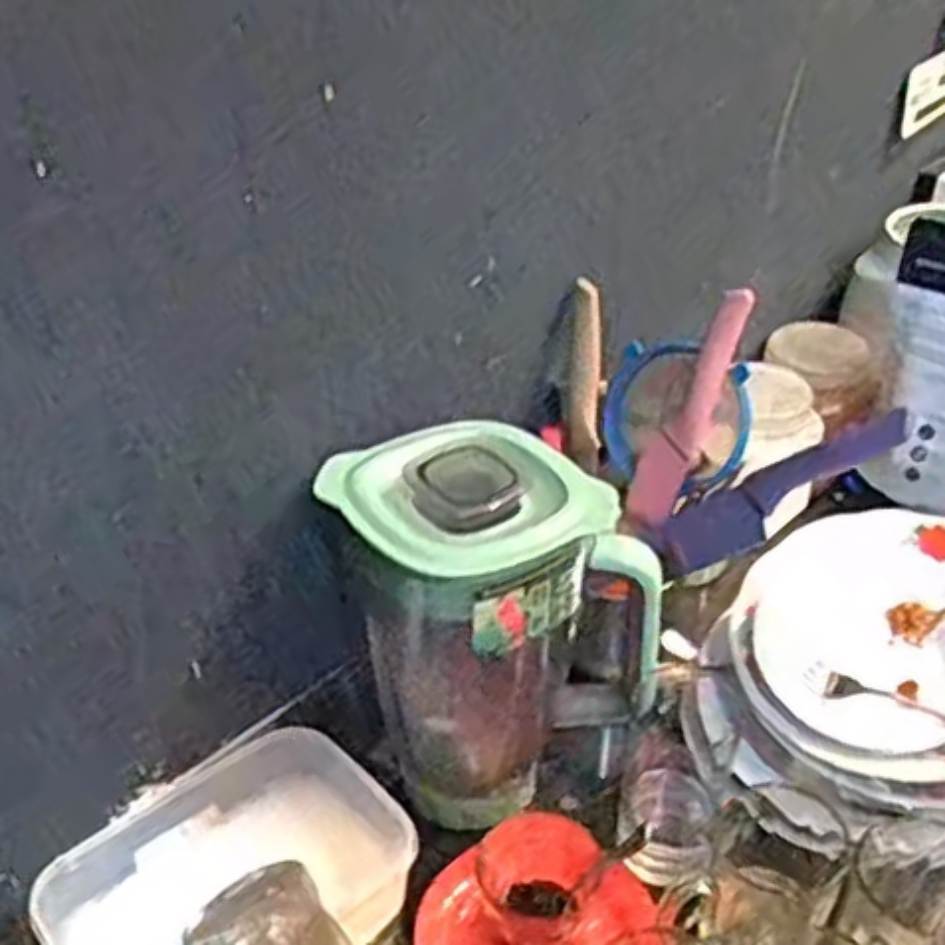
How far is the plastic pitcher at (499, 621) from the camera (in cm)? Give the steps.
Opposite edges: (403, 433), (517, 813)
Actual size ≈ 24.6 cm
Size in the image = √((517 - 403)² + (813 - 433)²) = 397 px
Focal length ≈ 1140 px
Distance = focal length · actual size / size in the image = 1140 · 24.6 / 397 = 70.6 cm
